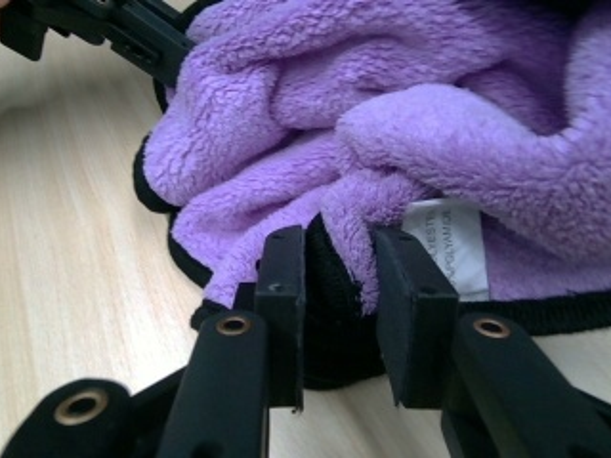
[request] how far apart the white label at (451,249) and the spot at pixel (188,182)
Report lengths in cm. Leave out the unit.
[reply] 9.9
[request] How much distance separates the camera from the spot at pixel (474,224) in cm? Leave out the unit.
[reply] 11.9
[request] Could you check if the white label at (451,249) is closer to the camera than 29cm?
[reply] yes
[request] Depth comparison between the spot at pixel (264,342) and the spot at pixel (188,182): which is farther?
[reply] spot at pixel (188,182)
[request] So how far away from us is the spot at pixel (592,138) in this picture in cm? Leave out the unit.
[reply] 10.1
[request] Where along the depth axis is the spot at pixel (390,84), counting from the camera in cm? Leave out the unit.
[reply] 13.8
